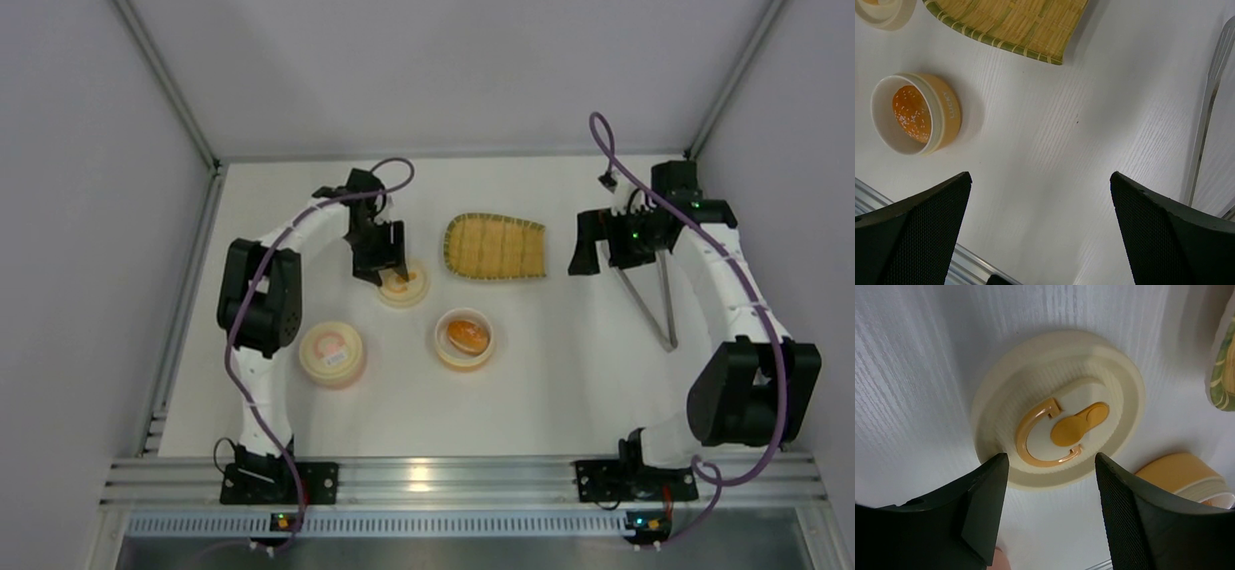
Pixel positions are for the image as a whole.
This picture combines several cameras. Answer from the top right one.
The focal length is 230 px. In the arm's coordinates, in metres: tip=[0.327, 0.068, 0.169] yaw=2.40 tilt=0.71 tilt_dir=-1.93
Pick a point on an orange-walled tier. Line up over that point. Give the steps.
Orange-walled tier: at (914, 112)
Spot straight below the gripper: (1077, 134)
Gap right in the picture: about -0.204 m
Gap up in the picture: about 0.026 m
Picture right, in the arm's axes = (cos(yaw), sin(yaw)) = (cos(2.40), sin(2.40)) = (-0.737, 0.675)
Picture up, in the arm's axes = (-sin(yaw), cos(yaw)) = (-0.675, -0.737)
Move = gap right * picture right + gap up * picture up = -0.204 * (-0.737, 0.675) + 0.026 * (-0.675, -0.737) = (0.133, -0.157) m
Goal = tip + move = (0.327, 0.068) + (0.133, -0.157) = (0.460, -0.089) m
Length of the move = sqrt(0.133^2 + (-0.157)^2) = 0.206 m
Lined up already (within 0.02 m)? 0.206 >= 0.02, so no
